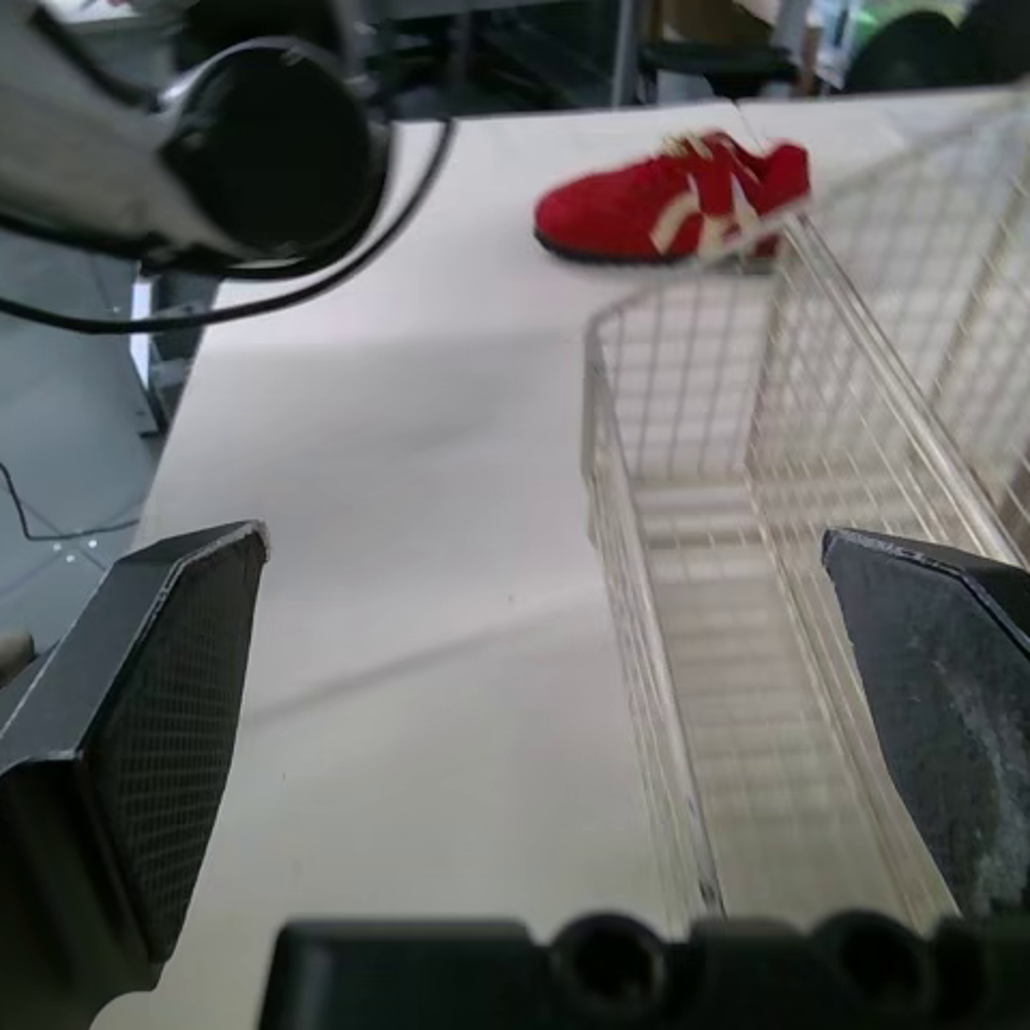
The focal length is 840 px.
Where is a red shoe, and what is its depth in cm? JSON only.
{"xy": [674, 204], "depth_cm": 47.8}
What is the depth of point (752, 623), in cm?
31.1
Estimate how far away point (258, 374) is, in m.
0.449
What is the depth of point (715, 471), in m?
0.363
